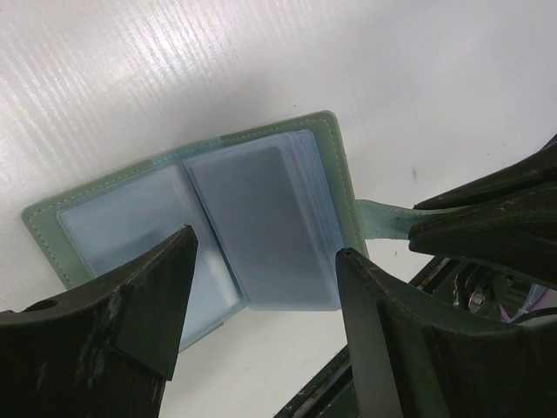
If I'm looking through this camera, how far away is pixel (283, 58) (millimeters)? Roughly 198 mm from the viewpoint.
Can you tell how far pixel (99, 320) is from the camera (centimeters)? Pixel (99, 320) sits about 7.3 cm away.
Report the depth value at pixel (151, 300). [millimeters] About 100 mm.
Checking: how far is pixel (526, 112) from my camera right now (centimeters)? I'd say 36.0 cm.
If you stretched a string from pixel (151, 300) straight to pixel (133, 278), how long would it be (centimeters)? They're about 0.8 cm apart.
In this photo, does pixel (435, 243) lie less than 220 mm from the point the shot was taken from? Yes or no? yes
